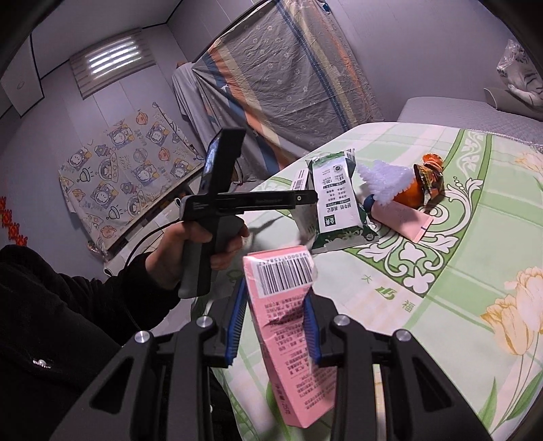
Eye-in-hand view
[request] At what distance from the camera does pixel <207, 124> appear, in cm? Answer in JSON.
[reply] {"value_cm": 227.0}
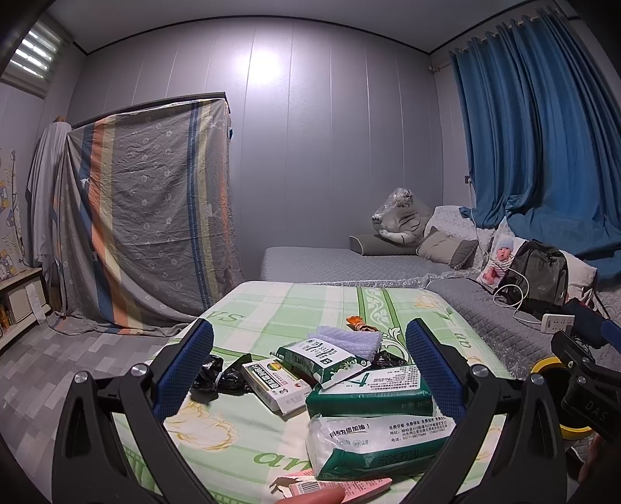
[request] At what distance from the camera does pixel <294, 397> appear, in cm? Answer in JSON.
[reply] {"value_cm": 29.2}
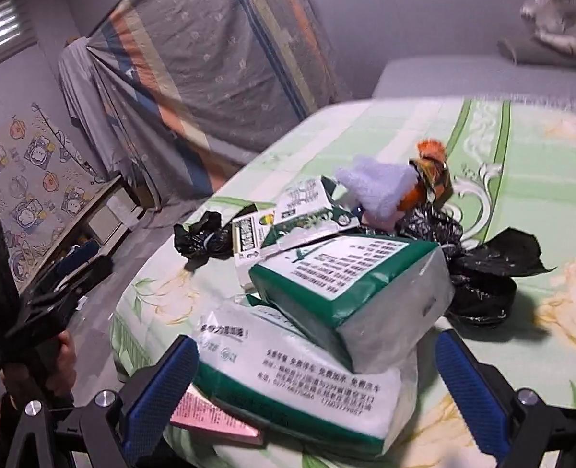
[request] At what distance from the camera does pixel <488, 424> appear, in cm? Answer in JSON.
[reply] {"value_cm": 5.6}
